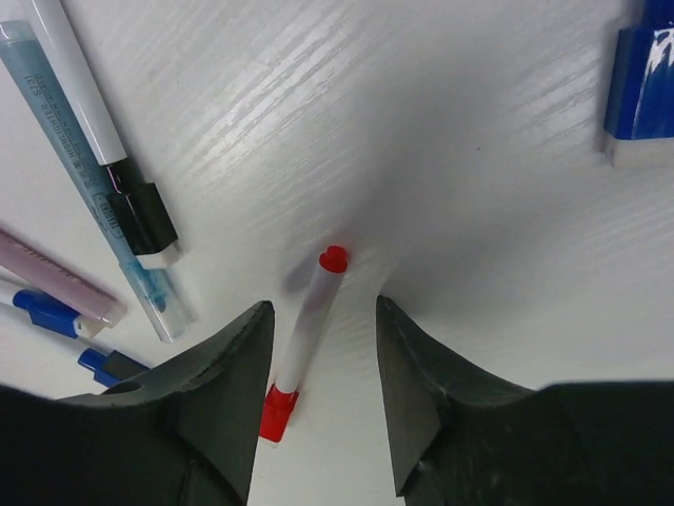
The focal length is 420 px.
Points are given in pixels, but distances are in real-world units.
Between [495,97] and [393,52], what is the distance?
2.8cm

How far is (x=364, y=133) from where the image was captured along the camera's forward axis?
0.385ft

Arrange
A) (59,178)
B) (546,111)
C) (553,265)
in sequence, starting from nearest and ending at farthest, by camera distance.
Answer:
(546,111), (553,265), (59,178)

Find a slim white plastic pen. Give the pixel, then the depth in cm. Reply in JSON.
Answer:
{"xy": [311, 322], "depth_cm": 15.6}

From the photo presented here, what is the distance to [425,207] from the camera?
124mm

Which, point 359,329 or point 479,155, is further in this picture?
point 359,329

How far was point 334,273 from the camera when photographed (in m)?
0.136

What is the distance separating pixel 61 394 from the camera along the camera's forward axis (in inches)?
9.13

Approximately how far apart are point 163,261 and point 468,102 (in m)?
0.114

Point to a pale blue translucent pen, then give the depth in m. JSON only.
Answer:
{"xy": [74, 127], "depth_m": 0.134}

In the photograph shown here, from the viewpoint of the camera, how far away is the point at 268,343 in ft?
0.381

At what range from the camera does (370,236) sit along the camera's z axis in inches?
5.27

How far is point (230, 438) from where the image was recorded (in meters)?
0.077

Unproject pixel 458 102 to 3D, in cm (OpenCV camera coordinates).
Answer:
(3.1, -4.0, 10.8)

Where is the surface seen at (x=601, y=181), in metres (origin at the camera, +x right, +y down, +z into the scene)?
(0.069, -0.020, 0.109)

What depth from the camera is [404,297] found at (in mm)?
143

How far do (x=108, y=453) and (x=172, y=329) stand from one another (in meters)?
0.136

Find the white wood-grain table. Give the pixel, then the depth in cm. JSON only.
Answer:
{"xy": [506, 211], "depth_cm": 11.9}
